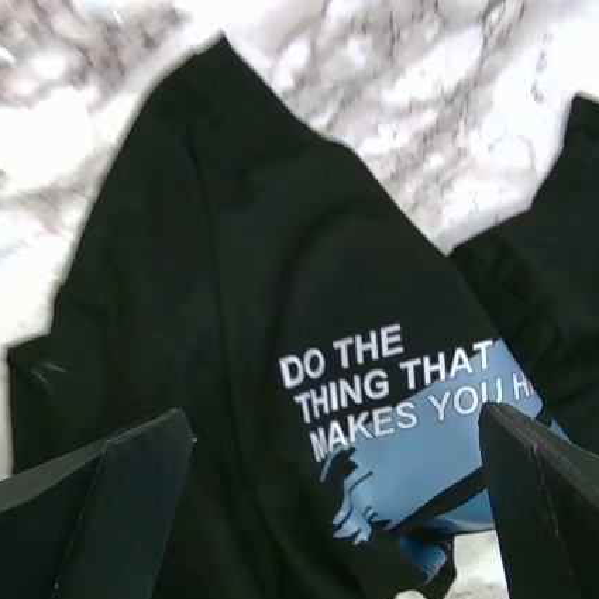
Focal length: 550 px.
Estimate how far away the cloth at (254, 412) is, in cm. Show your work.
Actual span: about 23.1 cm
Endpoints: (66, 275), (450, 556)
Span in the image = sqrt((450 - 66)^2 + (556 - 275)^2) = 476 px
Distance from the camera = focal length * actual span / span in the image = 550 * 23.1 / 476 = 26.7 cm
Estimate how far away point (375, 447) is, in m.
0.25
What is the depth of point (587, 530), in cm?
8.2
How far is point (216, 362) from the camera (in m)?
0.24
